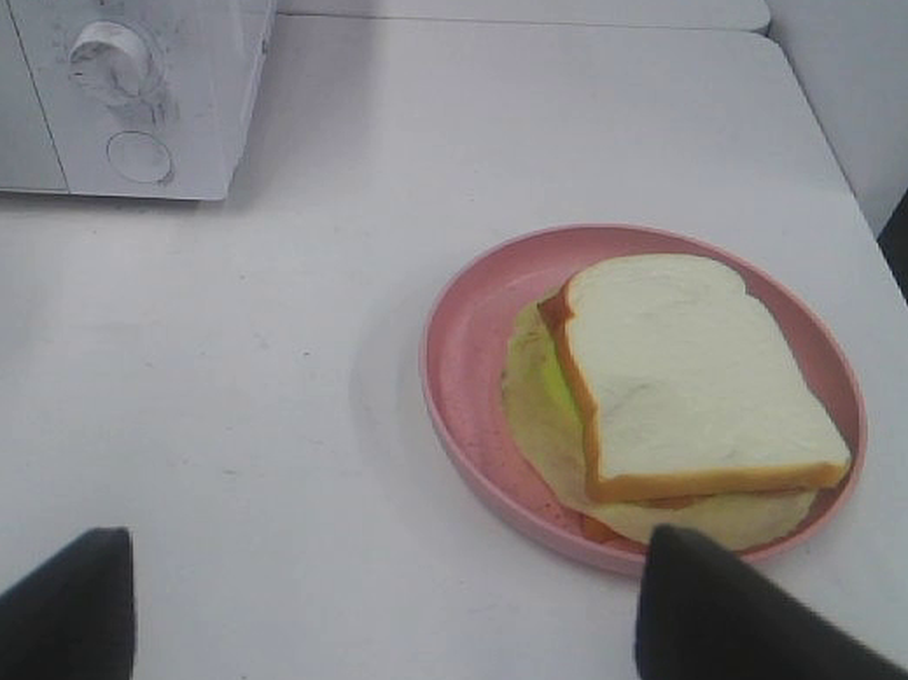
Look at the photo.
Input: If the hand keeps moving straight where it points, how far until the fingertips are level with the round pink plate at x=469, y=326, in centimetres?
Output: 33.6 centimetres
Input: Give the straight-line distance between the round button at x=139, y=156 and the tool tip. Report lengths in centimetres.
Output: 42.2 centimetres
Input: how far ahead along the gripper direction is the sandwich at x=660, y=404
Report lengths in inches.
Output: 9.7 inches
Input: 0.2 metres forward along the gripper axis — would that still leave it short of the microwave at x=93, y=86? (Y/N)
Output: Y
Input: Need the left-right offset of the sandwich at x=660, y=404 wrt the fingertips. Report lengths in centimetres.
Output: 12.3 centimetres to the right
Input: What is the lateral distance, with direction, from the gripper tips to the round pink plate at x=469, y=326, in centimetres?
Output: 4.9 centimetres to the right
